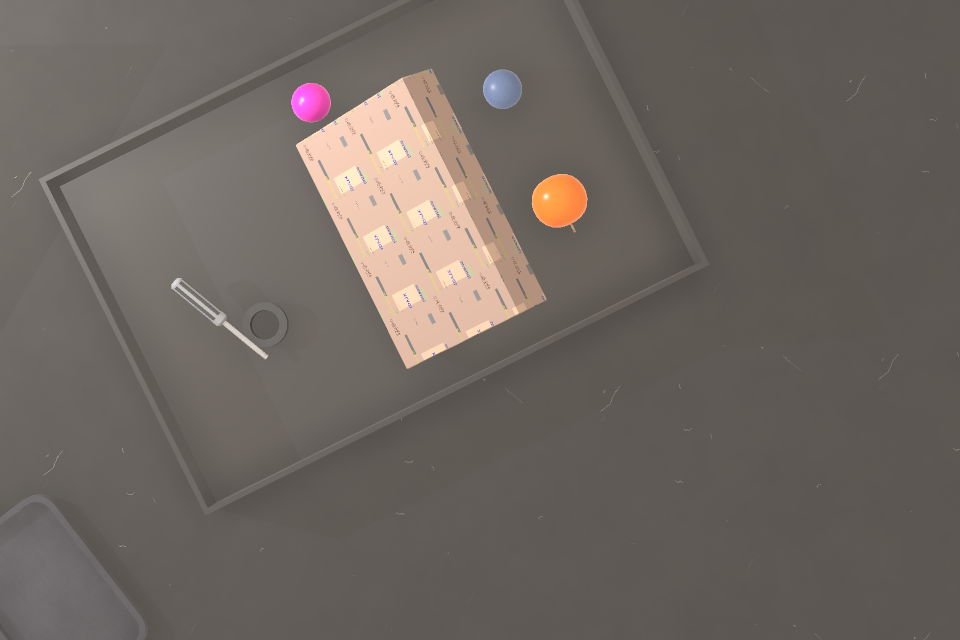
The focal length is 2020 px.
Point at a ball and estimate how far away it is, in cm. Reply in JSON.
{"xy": [502, 89], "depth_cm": 217.9}
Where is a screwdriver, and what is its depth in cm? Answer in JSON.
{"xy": [209, 310], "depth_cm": 218.1}
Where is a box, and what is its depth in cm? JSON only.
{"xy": [420, 218], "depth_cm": 211.0}
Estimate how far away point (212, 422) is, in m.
2.220
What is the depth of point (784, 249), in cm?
222.5
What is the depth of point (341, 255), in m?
2.221
